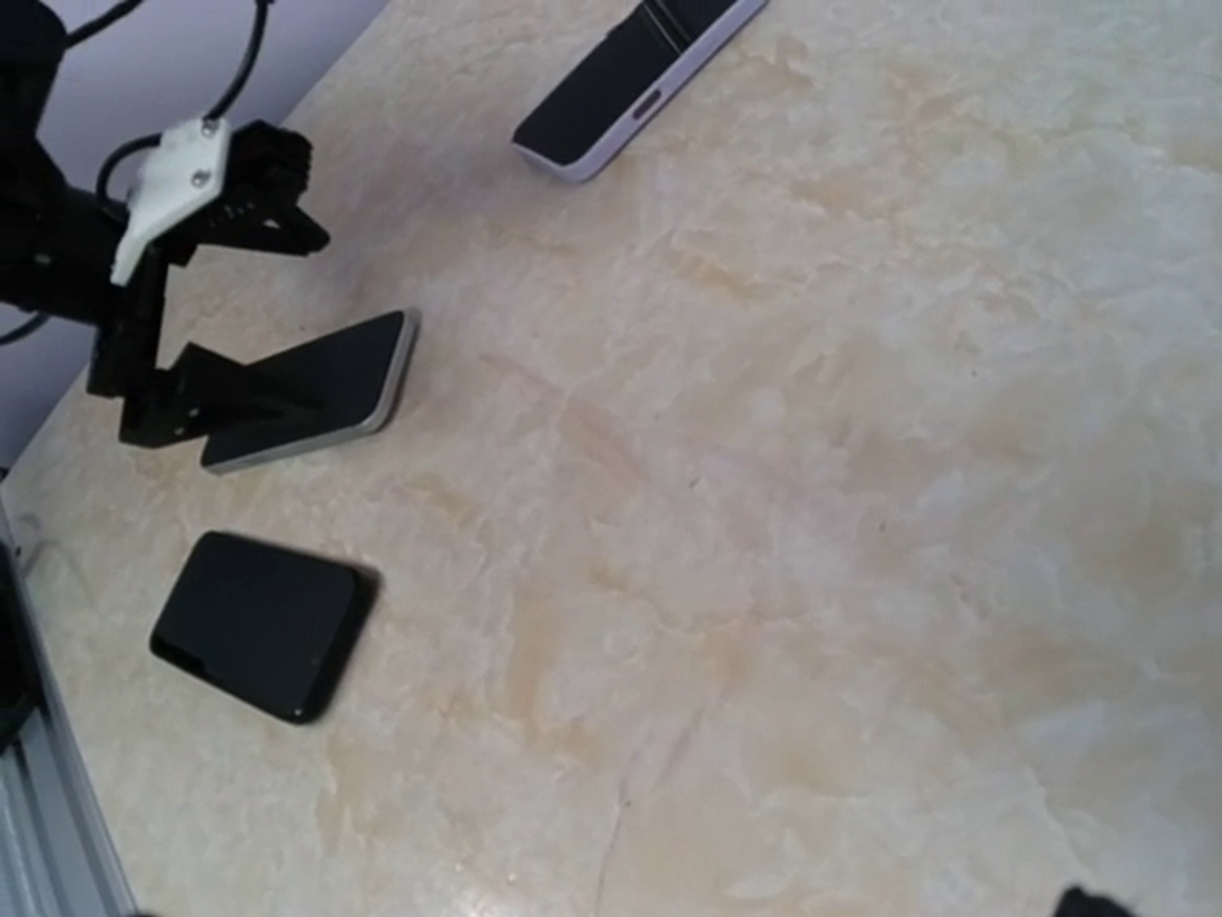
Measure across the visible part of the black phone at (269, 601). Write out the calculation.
Actual size ~ 7.1 cm
Edges: (229, 694), (292, 551)
Size in pixels = sqrt((292 - 229)**2 + (694 - 551)**2) = 156 px
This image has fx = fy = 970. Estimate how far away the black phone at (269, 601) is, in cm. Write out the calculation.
Distance from the camera = focal length * actual size / size in pixels = 970 * 7.1 / 156 = 44.1 cm
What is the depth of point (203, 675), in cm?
43.2
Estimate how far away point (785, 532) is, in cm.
31.8
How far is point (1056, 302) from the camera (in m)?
0.30
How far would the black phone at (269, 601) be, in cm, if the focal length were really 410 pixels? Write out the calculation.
Distance from the camera = focal length * actual size / size in pixels = 410 * 7.1 / 156 = 18.7 cm
